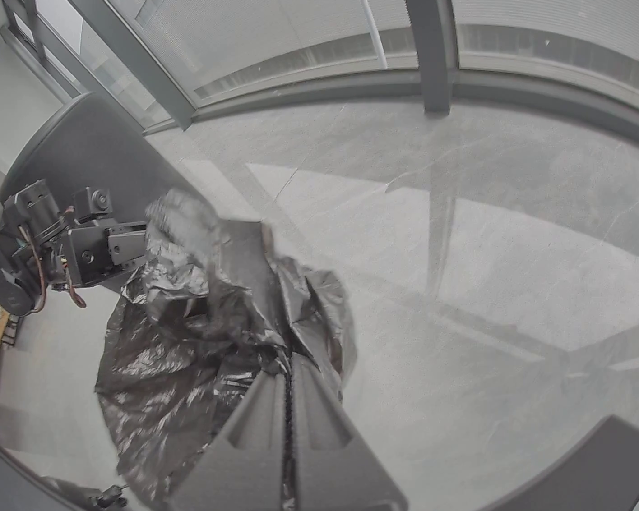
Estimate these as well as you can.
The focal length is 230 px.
the spot at (x=284, y=32) camera range = 58 cm.
the spot at (x=151, y=186) observed depth = 35 cm.
range to the spot at (x=331, y=92) = 68 cm.
Distance (the spot at (x=331, y=92), the spot at (x=386, y=172)) = 43 cm.
viewer distance to the spot at (x=457, y=226) = 37 cm.
the spot at (x=214, y=147) z distance from camera = 89 cm.
sensor-to-spot at (x=386, y=172) distance = 48 cm.
